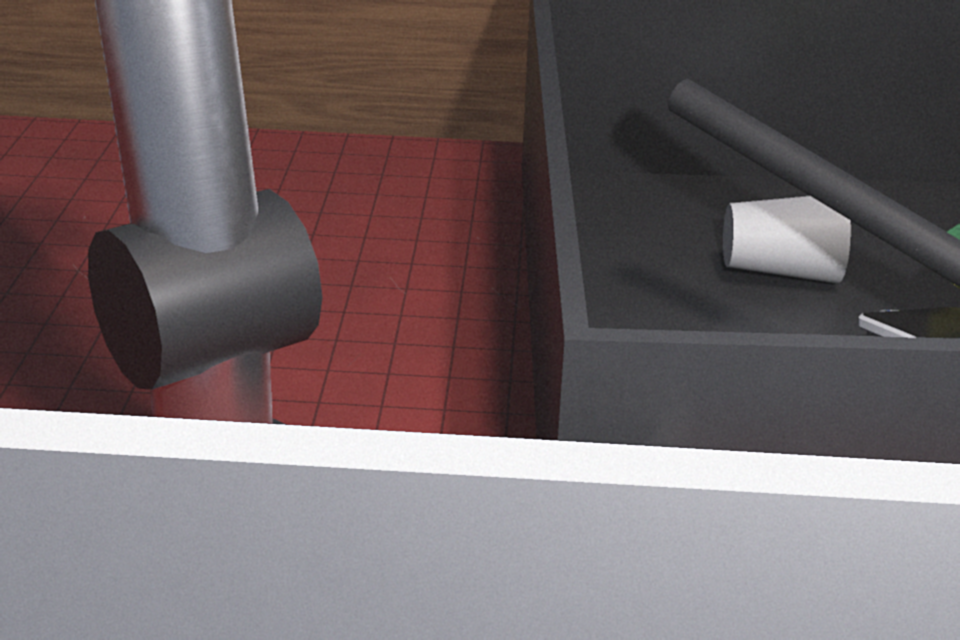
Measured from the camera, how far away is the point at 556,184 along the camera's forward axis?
911 millimetres

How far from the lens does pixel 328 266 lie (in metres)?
1.181

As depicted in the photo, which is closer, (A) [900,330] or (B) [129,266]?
(B) [129,266]

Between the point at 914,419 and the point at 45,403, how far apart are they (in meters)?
0.544

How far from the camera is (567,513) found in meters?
0.459

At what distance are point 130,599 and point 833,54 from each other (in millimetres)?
956

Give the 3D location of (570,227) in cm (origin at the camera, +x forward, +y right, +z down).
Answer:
(86.1, 5.0, -5.1)

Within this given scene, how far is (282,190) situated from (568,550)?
874mm

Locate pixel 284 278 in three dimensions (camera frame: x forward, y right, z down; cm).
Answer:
(81.5, -10.2, -2.2)

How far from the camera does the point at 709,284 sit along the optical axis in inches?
46.03

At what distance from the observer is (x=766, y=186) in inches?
52.42

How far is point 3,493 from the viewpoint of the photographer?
46.7 centimetres

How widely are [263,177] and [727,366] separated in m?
0.656

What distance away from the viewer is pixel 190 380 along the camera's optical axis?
0.826 m

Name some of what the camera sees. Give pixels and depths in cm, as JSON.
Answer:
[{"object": "cup", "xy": [787, 238], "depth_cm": 113.9}]

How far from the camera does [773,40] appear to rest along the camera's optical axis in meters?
1.289

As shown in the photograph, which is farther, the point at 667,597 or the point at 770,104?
the point at 770,104

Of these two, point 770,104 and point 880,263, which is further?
point 770,104
